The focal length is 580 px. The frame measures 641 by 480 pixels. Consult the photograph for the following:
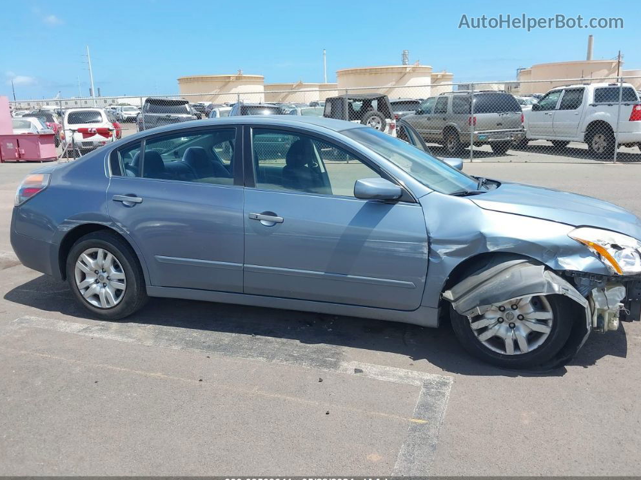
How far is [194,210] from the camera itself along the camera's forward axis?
14.3 feet

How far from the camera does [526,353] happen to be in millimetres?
3803

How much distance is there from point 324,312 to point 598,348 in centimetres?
197

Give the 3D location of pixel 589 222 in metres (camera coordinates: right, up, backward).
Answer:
(1.79, 0.12, -3.86)

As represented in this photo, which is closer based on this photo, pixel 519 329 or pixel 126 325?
pixel 519 329

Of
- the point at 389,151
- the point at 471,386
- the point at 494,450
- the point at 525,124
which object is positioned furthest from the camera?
the point at 525,124

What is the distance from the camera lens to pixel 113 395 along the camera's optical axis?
3583 mm

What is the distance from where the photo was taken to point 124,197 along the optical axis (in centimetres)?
455

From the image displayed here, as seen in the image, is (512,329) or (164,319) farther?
(164,319)

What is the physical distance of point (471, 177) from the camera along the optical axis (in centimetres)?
497

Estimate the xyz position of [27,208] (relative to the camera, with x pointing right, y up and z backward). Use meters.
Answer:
(-2.49, 0.27, -4.92)

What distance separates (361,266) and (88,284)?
231cm

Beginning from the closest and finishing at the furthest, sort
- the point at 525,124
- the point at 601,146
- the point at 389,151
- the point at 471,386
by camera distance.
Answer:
the point at 471,386
the point at 389,151
the point at 601,146
the point at 525,124

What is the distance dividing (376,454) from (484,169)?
12.6 meters

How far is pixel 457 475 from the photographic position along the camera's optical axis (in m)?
2.82

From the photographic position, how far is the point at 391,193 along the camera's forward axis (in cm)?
390

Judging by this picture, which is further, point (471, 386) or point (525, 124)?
point (525, 124)

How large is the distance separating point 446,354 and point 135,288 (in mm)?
2463

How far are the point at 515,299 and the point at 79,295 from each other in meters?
3.41

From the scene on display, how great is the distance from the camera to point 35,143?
61.0 ft

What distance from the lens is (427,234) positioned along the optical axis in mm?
3867

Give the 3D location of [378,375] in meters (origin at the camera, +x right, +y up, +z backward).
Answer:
(0.38, -0.89, -3.82)

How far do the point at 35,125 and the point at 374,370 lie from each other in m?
21.6
